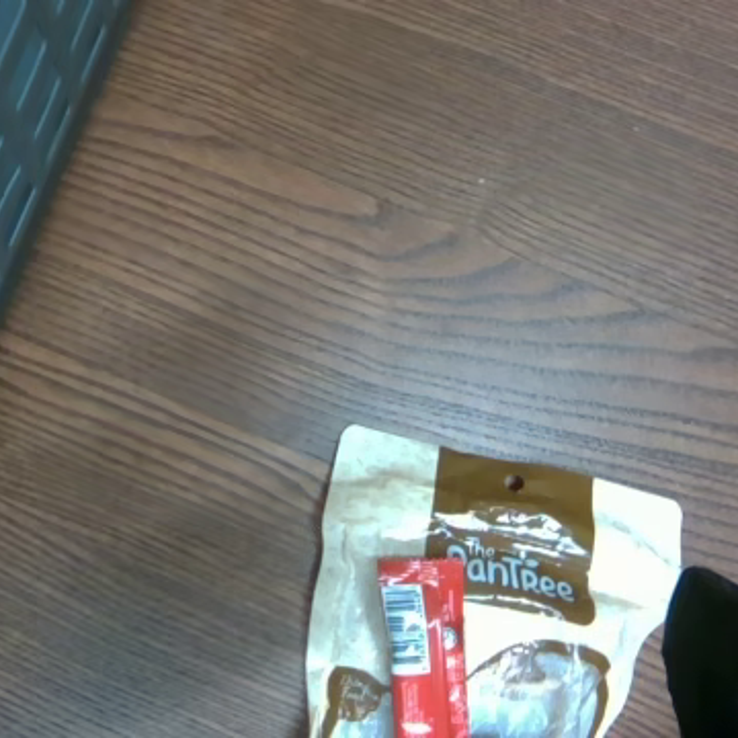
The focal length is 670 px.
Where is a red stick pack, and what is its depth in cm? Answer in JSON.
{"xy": [419, 581], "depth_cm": 26.1}
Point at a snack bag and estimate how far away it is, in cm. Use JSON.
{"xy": [566, 542], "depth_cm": 27.7}
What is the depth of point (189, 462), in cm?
29.3
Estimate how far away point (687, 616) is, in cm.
8.4
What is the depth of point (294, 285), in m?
0.304
